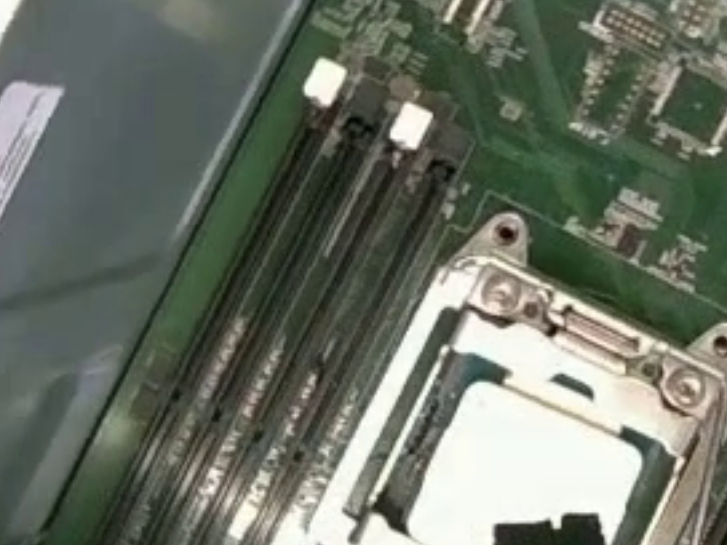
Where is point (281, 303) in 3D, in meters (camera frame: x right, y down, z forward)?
(-0.018, 0.006, 0.244)

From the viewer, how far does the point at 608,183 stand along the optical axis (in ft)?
0.775

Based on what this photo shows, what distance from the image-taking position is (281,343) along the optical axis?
0.247m

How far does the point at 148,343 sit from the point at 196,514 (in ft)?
0.131

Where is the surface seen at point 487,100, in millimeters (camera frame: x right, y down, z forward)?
(28, -39, 237)

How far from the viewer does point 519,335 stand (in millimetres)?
235

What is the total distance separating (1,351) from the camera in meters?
0.175

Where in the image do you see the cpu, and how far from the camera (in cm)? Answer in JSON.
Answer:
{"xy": [511, 468], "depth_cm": 23.6}

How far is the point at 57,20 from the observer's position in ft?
0.429

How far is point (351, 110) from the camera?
0.224m

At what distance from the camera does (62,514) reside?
25.7 centimetres

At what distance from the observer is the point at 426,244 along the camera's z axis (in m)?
0.241

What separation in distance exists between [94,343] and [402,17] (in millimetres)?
96

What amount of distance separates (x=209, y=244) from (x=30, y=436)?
0.185 ft

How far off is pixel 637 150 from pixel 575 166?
1.4 centimetres
